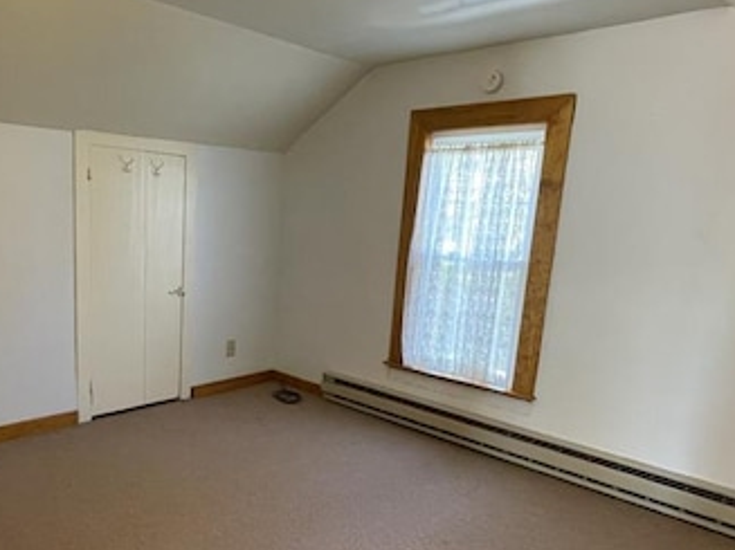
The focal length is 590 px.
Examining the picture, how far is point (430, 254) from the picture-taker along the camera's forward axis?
3.97 meters

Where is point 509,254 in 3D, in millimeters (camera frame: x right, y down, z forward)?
(765, -91, 3673)

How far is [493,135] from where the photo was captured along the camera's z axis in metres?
3.74

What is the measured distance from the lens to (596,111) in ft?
11.1

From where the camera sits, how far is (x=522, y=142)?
3.63 meters

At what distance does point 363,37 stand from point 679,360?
2335 millimetres

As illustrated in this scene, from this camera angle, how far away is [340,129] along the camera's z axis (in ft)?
14.5

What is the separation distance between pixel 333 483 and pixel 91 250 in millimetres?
2072

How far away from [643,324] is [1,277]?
3.46m

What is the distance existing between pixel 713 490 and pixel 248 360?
3073 millimetres

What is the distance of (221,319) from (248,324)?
0.93 ft

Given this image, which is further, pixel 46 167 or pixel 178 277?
pixel 178 277

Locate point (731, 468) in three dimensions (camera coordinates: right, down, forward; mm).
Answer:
(1640, 924, 3060)

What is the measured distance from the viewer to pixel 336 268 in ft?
14.7

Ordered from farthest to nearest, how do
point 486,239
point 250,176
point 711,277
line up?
point 250,176 → point 486,239 → point 711,277

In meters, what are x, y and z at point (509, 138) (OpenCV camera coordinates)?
(0.75, -0.75, 3.68)

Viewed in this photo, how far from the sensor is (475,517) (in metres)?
2.88

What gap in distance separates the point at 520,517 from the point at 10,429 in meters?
2.88

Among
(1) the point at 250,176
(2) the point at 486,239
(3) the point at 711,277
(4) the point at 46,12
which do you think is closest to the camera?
(4) the point at 46,12

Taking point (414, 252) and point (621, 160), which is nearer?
point (621, 160)

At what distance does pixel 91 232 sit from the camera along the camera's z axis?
11.6 ft

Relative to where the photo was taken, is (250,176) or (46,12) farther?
(250,176)

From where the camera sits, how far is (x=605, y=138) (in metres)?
3.38
